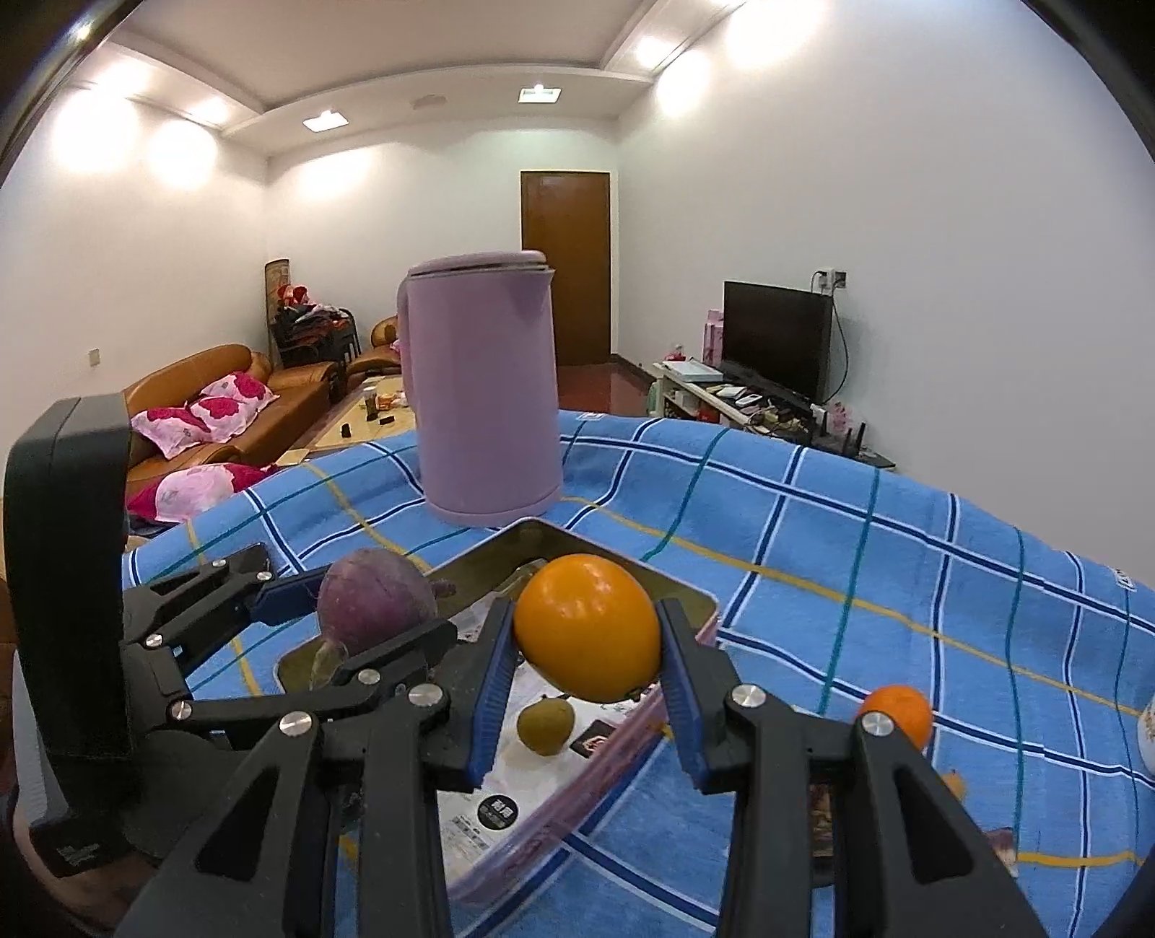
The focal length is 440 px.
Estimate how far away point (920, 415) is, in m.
1.170
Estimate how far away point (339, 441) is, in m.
1.488
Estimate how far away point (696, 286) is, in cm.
259.4
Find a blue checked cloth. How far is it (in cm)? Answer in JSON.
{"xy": [848, 578], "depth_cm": 28.9}
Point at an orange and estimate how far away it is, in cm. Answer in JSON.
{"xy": [587, 630], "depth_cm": 9.9}
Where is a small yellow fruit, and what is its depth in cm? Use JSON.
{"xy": [547, 721], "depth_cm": 18.8}
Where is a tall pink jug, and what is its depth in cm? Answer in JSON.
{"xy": [475, 317], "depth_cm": 30.8}
